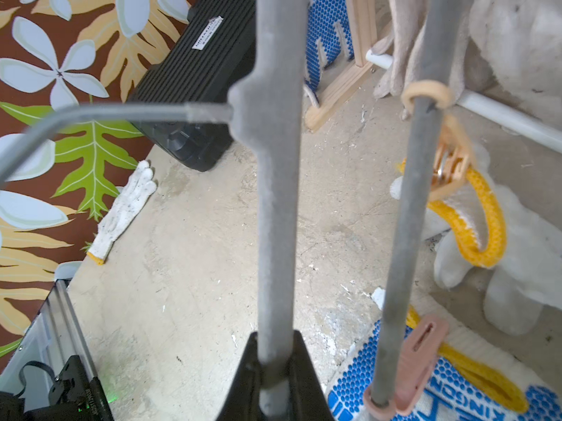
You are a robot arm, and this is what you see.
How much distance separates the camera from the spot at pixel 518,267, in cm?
Maybe 16.6 centimeters.
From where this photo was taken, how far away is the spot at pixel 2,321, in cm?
Somewhere near 45.6 centimeters.
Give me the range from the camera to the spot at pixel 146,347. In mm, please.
I'd estimate 330 millimeters.
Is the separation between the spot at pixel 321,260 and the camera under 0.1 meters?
no
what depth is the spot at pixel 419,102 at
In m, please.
Approximately 0.079 meters.
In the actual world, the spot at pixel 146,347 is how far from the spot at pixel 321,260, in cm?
Around 28.0 centimeters, point to point.
